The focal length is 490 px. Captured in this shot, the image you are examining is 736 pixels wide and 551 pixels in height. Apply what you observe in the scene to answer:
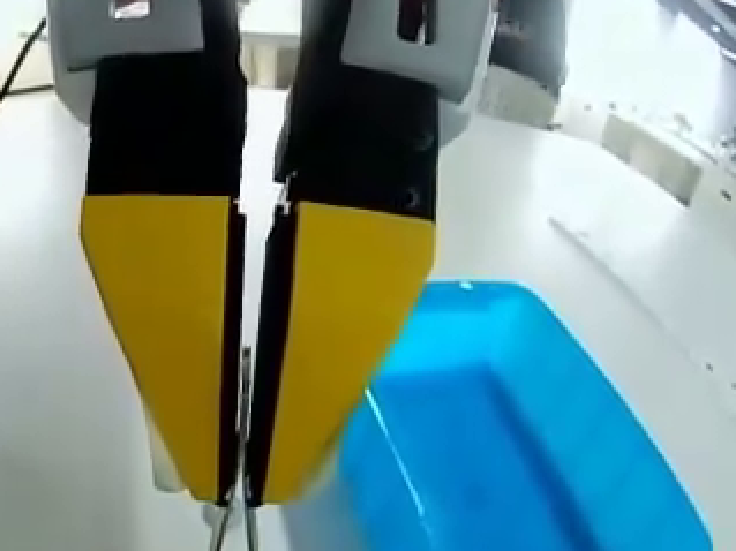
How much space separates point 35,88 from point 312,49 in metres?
4.52

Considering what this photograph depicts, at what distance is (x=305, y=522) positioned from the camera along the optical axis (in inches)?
6.47

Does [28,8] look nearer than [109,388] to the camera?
No

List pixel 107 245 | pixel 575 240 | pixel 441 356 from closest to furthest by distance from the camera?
pixel 107 245 → pixel 441 356 → pixel 575 240

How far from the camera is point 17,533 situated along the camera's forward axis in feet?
0.40

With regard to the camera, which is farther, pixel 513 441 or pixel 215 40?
pixel 513 441

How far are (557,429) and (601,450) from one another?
28 mm

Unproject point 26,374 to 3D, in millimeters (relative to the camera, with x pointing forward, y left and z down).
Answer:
(186, 160, 44)

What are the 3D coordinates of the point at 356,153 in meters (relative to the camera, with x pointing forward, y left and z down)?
(0.070, 0.001, -0.018)

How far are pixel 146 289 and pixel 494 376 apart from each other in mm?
224

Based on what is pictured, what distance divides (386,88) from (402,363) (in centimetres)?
18.0

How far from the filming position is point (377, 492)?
0.16 metres

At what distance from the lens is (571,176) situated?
717mm

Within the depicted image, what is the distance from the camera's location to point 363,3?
0.07 metres

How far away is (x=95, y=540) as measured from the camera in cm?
13.3

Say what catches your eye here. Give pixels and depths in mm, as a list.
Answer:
- container (580, 459): 200 mm

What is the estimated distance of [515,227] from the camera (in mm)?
461

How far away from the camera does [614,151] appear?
276.5cm
